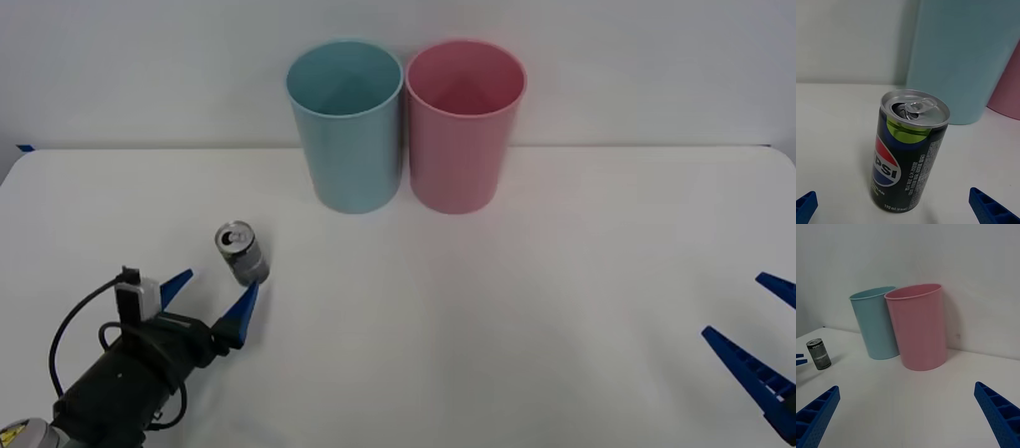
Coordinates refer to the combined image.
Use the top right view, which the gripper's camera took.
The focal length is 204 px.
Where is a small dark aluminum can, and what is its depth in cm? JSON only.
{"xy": [910, 152], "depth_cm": 14.4}
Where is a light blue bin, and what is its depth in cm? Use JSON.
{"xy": [968, 39], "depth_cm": 26.1}
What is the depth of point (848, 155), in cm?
24.6
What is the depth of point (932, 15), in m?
0.27
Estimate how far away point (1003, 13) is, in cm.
23.9
